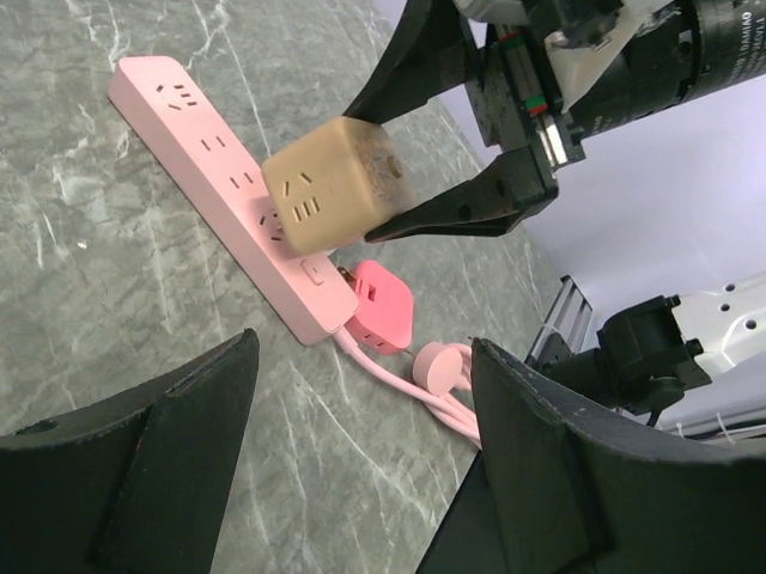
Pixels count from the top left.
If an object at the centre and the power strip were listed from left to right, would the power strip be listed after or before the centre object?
before

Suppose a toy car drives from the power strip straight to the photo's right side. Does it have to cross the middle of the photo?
yes

